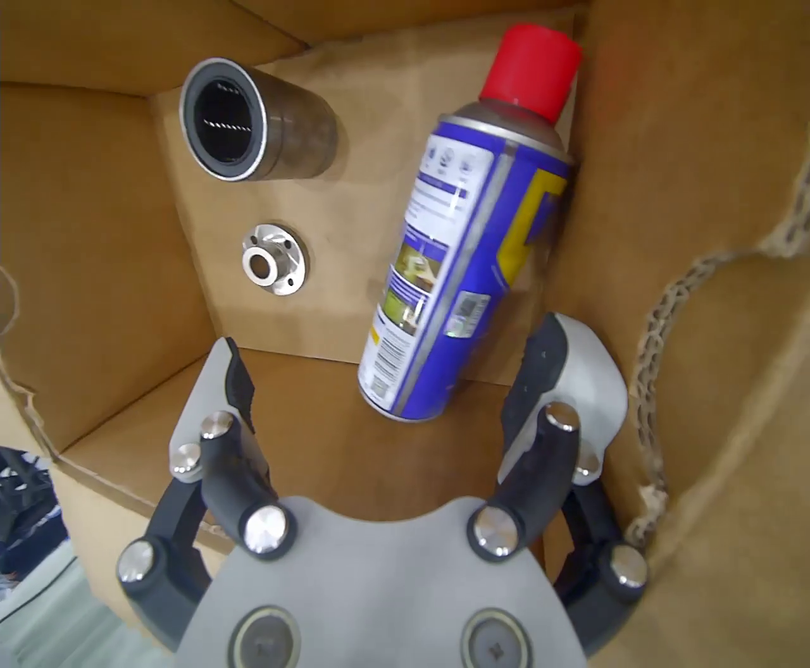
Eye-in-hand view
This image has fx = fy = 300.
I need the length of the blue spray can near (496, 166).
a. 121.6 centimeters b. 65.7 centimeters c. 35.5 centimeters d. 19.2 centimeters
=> d. 19.2 centimeters
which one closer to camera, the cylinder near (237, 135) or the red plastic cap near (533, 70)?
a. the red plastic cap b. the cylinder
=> a. the red plastic cap
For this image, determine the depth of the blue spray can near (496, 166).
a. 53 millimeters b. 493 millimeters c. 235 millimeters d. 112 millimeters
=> d. 112 millimeters
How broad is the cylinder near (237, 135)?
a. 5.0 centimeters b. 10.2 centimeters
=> a. 5.0 centimeters
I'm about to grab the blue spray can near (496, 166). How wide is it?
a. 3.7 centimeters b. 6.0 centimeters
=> b. 6.0 centimeters
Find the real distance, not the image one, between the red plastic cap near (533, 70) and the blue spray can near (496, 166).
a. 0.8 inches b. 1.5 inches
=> b. 1.5 inches
